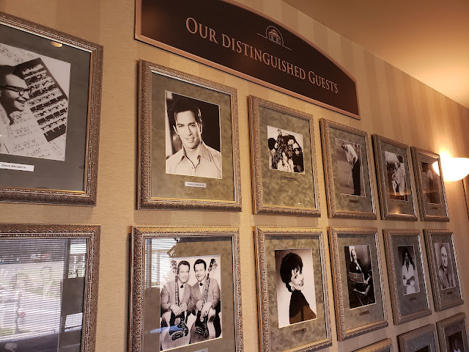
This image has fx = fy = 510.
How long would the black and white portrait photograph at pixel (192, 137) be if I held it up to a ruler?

~0.25 meters

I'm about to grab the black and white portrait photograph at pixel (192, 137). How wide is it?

~0.17 meters

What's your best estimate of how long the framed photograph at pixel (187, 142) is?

~0.43 meters

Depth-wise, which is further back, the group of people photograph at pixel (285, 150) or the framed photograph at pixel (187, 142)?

the group of people photograph

